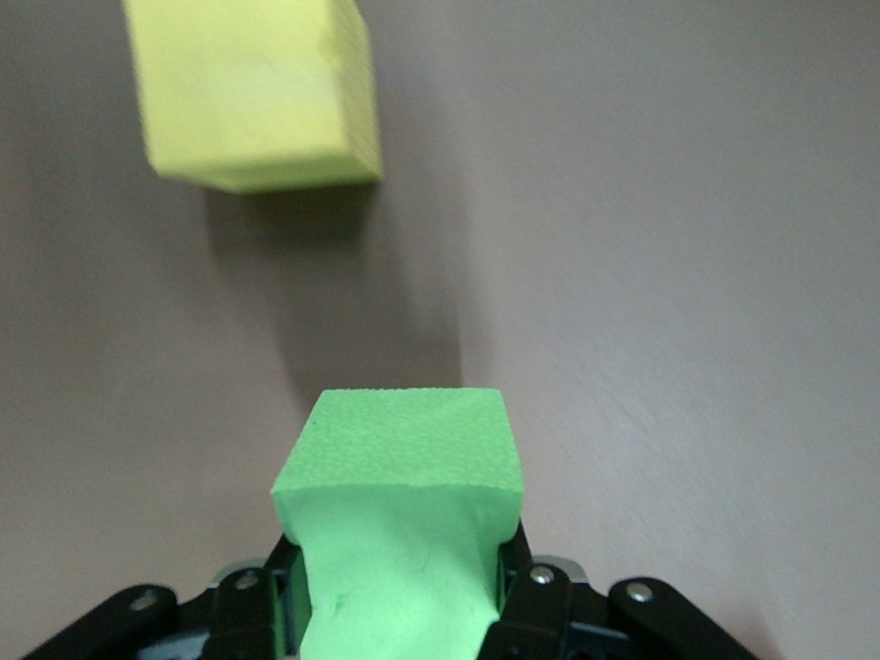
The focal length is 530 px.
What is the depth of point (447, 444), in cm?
13.6
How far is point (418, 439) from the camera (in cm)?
13.8
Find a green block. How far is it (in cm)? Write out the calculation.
Pixel: (399, 487)
Edges: (282, 524), (516, 524)
Size in pixels = 516 - 282 = 234 px
True size ≈ 5.5 cm
Depth = focal length * true size / size in pixels = 530 * 5.5 / 234 = 12.5 cm
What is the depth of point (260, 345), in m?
0.229
